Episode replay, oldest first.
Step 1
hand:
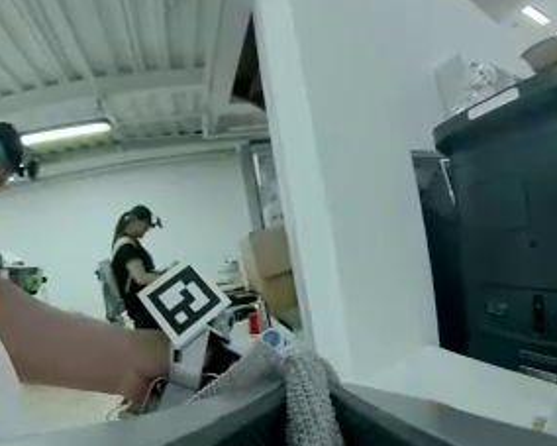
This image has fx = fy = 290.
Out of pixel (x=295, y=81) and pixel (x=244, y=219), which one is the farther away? pixel (x=244, y=219)
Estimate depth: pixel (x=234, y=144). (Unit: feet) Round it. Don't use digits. twelve feet
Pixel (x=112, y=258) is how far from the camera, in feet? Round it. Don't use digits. seven feet
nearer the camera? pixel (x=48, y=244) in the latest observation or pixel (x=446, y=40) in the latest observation pixel (x=446, y=40) in the latest observation
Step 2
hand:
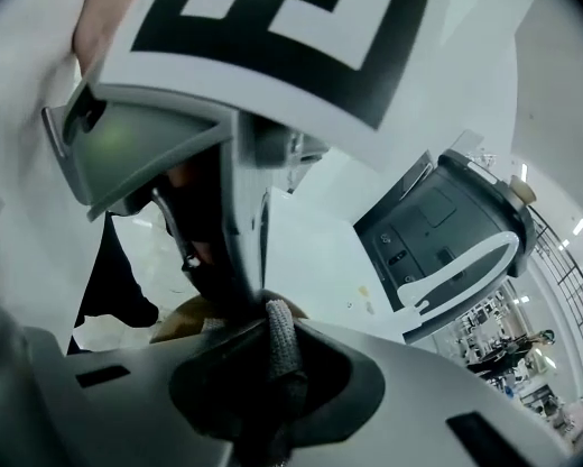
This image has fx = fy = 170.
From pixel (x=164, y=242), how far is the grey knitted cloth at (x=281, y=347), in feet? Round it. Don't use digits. four feet
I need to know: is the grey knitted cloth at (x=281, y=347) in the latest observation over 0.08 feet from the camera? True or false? true
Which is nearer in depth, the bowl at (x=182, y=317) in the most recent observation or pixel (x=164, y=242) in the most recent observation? the bowl at (x=182, y=317) in the most recent observation
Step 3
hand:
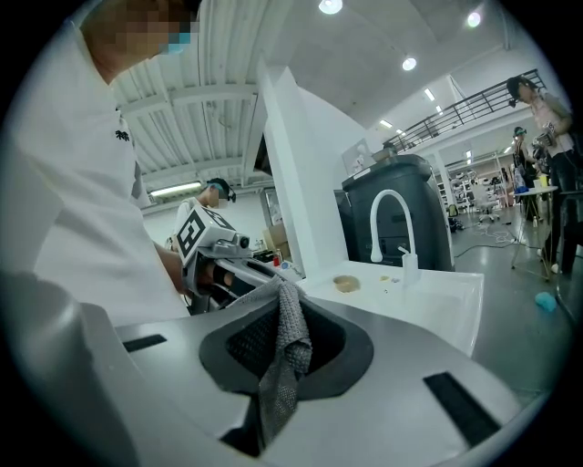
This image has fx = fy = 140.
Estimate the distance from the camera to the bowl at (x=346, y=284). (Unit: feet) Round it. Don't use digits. two feet
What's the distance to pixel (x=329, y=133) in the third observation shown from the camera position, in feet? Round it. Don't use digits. seven feet
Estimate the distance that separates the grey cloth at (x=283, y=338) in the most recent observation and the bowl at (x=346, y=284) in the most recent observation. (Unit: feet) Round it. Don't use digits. two feet
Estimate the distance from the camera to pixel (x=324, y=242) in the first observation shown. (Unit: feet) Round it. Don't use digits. two feet
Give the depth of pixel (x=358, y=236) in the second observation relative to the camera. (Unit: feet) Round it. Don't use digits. three feet
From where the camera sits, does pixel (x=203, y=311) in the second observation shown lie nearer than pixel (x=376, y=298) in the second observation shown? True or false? true
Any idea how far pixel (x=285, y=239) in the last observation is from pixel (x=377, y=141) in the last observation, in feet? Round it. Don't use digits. eleven feet
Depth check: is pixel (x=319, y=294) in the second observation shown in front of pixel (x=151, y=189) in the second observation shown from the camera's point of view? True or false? false
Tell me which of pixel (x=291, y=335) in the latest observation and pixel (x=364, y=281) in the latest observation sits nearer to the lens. pixel (x=291, y=335) in the latest observation
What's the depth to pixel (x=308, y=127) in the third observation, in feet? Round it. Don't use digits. three feet
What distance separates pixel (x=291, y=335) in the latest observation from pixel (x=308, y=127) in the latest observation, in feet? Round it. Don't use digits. four feet
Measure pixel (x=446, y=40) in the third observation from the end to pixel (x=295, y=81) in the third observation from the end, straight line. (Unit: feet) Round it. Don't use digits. seven feet
